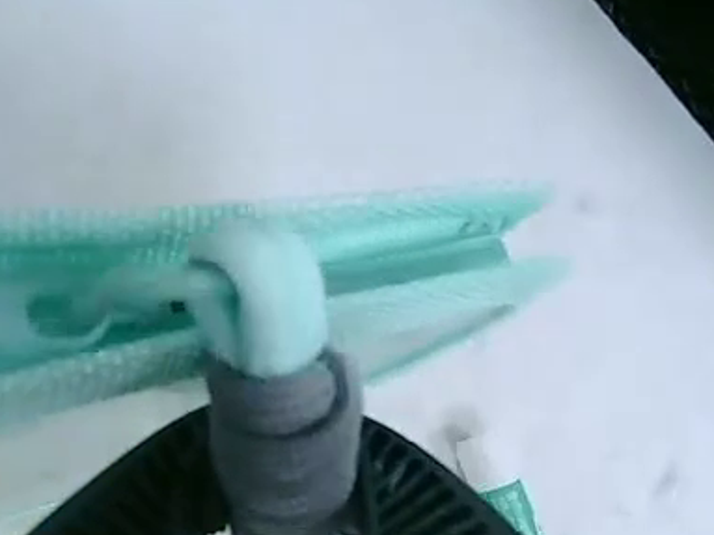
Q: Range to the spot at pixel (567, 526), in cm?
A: 33.7 centimeters
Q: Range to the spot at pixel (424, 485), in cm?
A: 11.4 centimeters
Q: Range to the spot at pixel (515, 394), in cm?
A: 35.1 centimeters
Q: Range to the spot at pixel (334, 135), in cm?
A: 37.0 centimeters
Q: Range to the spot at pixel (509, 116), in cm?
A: 40.5 centimeters
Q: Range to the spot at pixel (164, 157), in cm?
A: 33.8 centimeters
